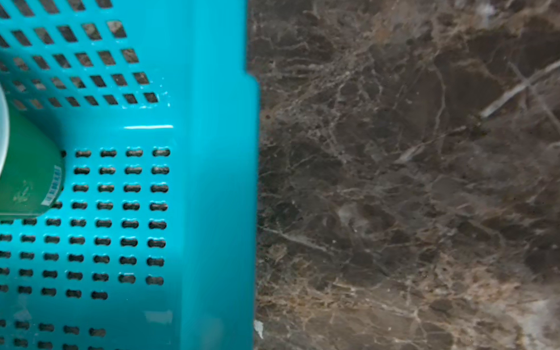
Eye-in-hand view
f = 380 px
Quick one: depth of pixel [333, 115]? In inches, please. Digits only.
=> 8.0
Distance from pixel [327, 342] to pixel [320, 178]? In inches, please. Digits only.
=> 2.9
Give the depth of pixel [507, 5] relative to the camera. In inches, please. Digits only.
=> 8.4
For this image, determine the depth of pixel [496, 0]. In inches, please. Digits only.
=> 8.4
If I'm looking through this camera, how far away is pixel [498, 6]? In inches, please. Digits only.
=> 8.4
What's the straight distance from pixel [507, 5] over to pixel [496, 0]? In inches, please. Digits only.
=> 0.2
